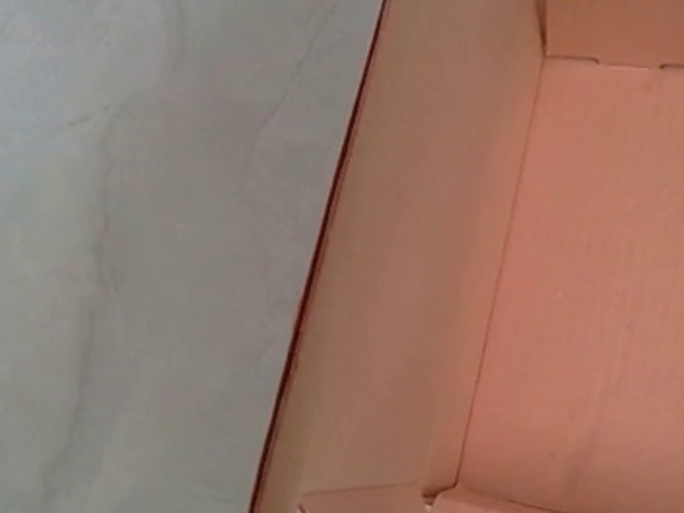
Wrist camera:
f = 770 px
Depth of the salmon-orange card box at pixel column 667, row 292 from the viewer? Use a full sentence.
The salmon-orange card box at pixel column 667, row 292 has a depth from the camera of 218 mm.
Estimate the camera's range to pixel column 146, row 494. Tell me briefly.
The depth at pixel column 146, row 494 is 252 mm.
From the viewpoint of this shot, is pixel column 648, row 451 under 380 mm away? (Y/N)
Y
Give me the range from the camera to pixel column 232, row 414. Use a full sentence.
Measured from the camera, pixel column 232, row 414 is 251 mm away.
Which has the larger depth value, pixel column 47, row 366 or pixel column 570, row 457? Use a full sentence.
Between pixel column 47, row 366 and pixel column 570, row 457, the one lying at greater depth is pixel column 47, row 366.
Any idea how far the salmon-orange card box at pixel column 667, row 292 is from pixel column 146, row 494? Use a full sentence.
The direct distance between the salmon-orange card box at pixel column 667, row 292 and pixel column 146, row 494 works out to 178 mm.
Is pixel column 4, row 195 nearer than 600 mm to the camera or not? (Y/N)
Y
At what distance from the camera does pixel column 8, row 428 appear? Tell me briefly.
The depth of pixel column 8, row 428 is 273 mm.
